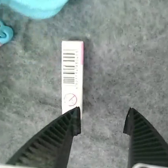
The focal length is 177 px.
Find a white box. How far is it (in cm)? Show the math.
Location: (72, 75)
Opposite edges: (61, 79), (83, 79)
Apparent size = 83 - 61 = 22 px
Actual size ≈ 1.7 cm
Distance from the camera = focal length * actual size / apparent size = 177 * 1.7 / 22 = 13.7 cm
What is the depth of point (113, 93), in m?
0.153
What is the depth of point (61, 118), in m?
0.117
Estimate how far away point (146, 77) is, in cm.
15.0
